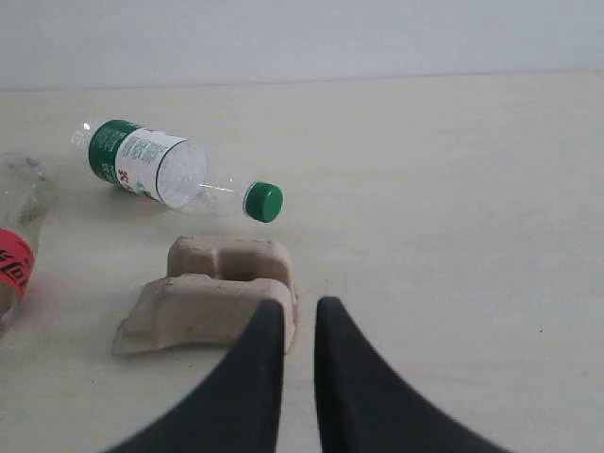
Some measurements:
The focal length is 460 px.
Question: i need the depth for the point at (274, 182)
[cm] Tell me briefly.
Answer: Estimated at 46.4 centimetres.

Question: What's the distance from my viewpoint to the point at (113, 339)? [cm] Answer in a sentence.
Answer: I'd estimate 32.2 centimetres.

Question: Checking: how far is the point at (385, 99) from my camera right now? [cm] Tell me briefly.
Answer: Estimated at 60.6 centimetres.

Question: How far is the point at (395, 246) from me, looking through this camera? [cm] Tell me briefly.
Answer: 38.5 centimetres.

Question: In this photo, does the point at (147, 96) lie less than 100 centimetres from the point the shot was taken from? Answer yes or no.
Answer: Yes

Question: From where this photo was taken, how far away is the point at (271, 178)? [cm] Tell me briefly.
Answer: About 47.0 centimetres from the camera.

Question: Camera distance of the point at (92, 160)? [cm] Tell me briefly.
Answer: About 44.1 centimetres from the camera.

